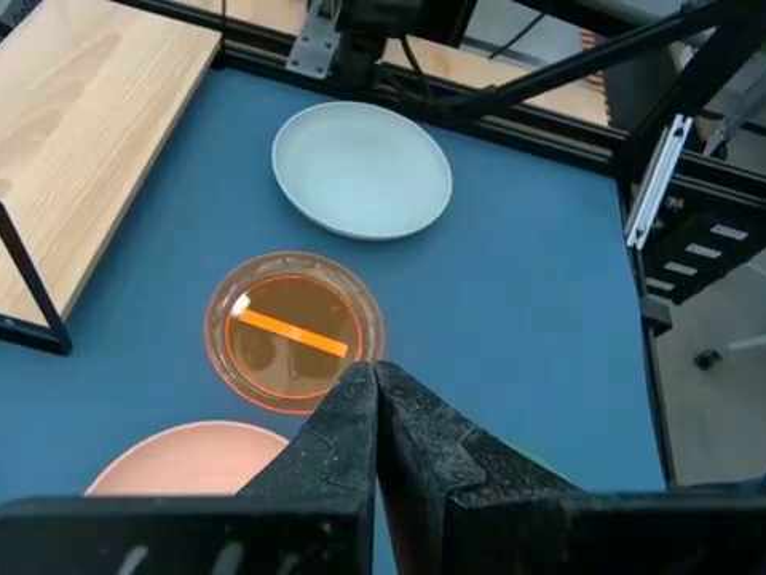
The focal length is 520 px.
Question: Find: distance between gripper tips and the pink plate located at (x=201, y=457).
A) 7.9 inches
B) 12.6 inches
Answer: B)

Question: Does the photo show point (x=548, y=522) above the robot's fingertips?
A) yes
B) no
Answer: B)

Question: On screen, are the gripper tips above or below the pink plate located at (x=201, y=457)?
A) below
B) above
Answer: B)

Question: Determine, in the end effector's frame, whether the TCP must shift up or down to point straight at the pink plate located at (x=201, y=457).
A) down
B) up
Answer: A)

